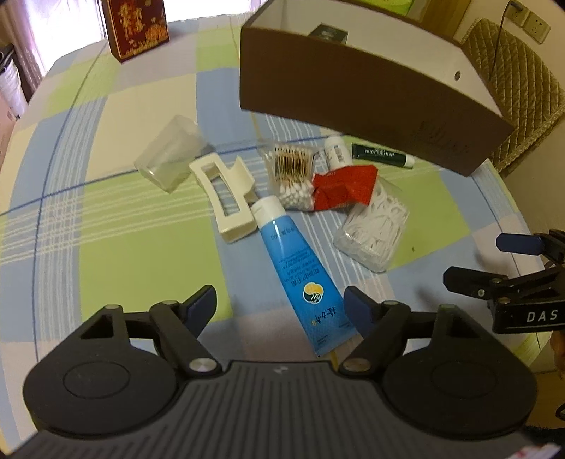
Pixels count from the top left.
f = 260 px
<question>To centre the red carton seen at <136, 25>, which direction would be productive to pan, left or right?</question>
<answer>left</answer>
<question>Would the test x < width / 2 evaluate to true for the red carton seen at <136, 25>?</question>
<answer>yes</answer>
